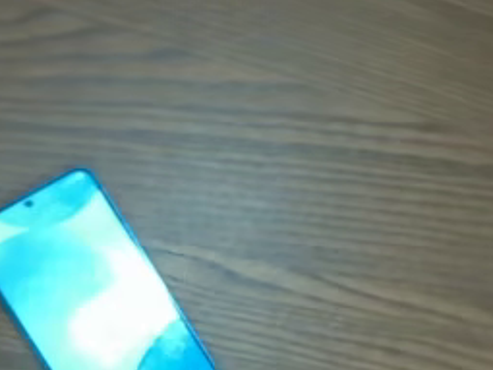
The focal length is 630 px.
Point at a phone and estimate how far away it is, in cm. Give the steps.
Pixel: (68, 268)
Endpoints: (41, 357), (161, 279)
Apparent span = √((161 - 41)² + (357 - 279)²) = 143 px
Actual span ≈ 7.5 cm
Depth = focal length · actual span / apparent span = 630 · 7.5 / 143 = 33.0 cm
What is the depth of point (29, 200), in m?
0.337
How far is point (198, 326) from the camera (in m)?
0.367
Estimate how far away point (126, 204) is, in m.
0.362
